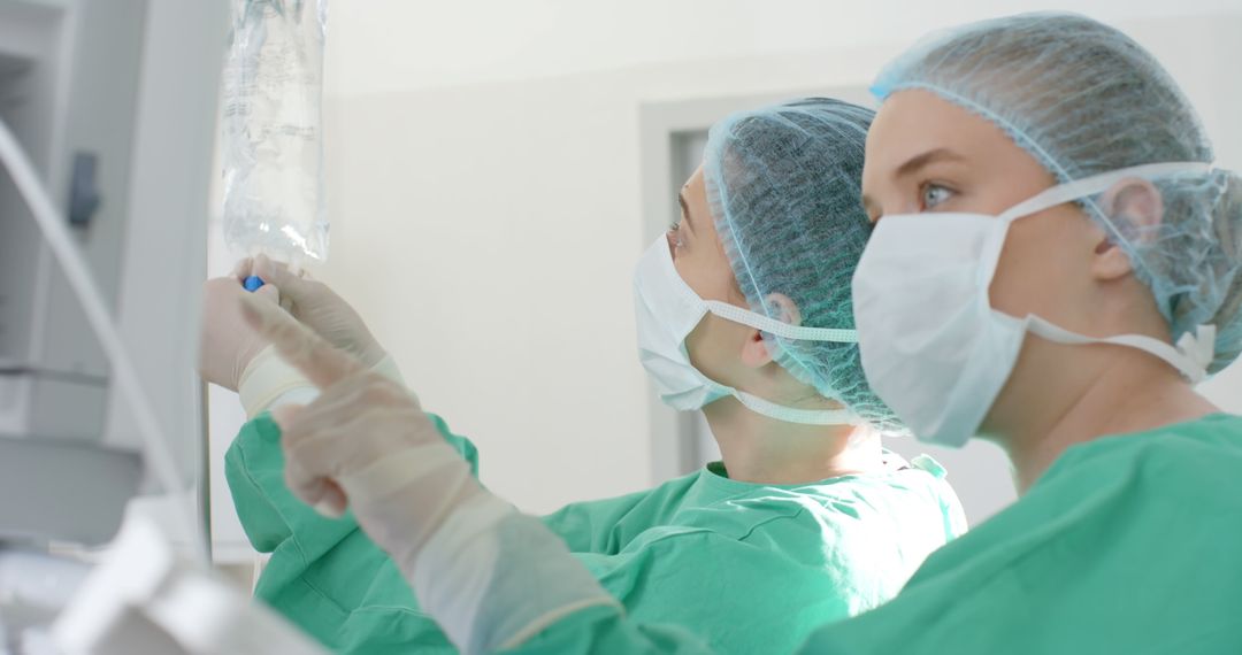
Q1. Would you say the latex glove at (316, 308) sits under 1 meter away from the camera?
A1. No

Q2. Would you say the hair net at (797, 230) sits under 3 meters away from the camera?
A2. Yes

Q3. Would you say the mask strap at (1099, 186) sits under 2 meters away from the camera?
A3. Yes

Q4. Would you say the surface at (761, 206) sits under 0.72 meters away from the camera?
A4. No

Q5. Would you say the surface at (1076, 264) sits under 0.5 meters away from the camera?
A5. No

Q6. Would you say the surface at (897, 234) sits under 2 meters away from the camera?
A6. Yes

